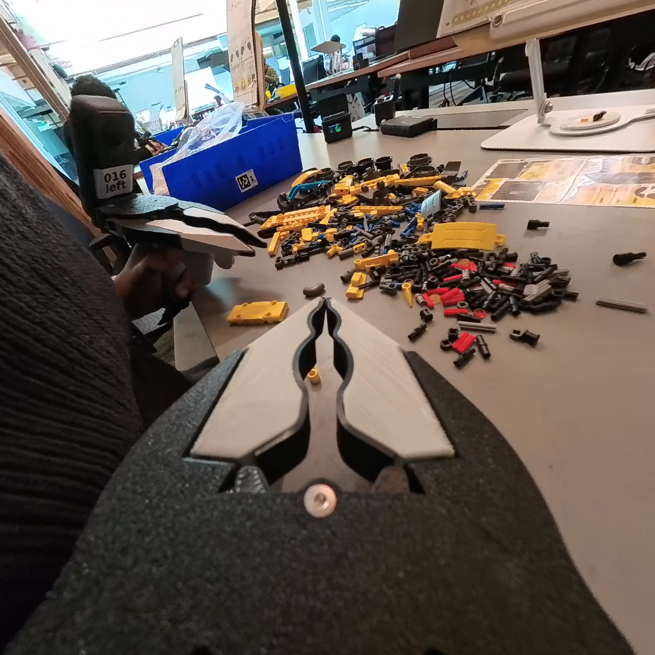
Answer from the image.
Looking at this photo, what's the depth of the surface at <43, 257>? Answer: 139 millimeters
What depth would a depth sensor at the camera report for the surface at <195, 355>? Answer: 974 millimeters
Please tell me the depth of the surface at <47, 358> as seen from the camera. Answer: 115 millimeters
Camera distance of the surface at <218, 352>? Answer: 242 millimeters
